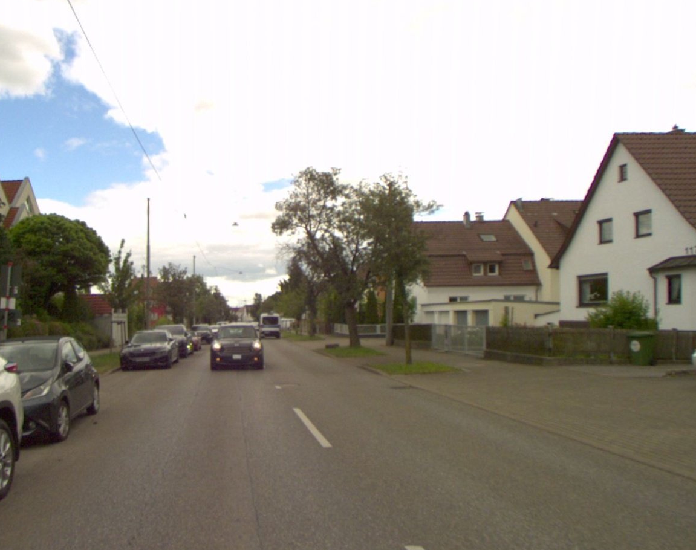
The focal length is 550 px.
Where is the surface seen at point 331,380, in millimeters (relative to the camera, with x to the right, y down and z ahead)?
(-646, 3023, 15835)

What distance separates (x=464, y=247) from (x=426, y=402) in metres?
40.1

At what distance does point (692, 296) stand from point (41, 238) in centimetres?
3113

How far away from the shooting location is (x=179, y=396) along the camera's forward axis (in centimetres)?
1190

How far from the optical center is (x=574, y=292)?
32231 millimetres

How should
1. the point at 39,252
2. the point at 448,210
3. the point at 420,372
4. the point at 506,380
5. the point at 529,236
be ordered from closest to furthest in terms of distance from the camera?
the point at 506,380 < the point at 420,372 < the point at 448,210 < the point at 39,252 < the point at 529,236

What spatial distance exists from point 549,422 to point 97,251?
2965 cm

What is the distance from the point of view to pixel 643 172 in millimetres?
28351

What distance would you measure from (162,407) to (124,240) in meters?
17.3

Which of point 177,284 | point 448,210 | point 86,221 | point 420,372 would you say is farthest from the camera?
point 177,284

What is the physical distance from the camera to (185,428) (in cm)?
832

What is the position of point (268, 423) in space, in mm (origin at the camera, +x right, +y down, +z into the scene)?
(-1374, 2442, 8839)

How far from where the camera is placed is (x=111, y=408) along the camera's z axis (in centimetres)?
1032

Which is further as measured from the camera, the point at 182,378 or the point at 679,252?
the point at 679,252

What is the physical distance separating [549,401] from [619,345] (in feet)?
22.7

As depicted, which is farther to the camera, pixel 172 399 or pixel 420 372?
pixel 420 372

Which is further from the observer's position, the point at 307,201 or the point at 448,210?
the point at 307,201

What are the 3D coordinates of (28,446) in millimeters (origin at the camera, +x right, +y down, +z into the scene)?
(-4018, 2136, 6035)

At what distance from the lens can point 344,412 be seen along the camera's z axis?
1024 cm

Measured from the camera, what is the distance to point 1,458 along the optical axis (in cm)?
434

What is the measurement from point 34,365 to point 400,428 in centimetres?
632

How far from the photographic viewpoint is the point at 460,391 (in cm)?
1345

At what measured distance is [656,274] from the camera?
1084 inches
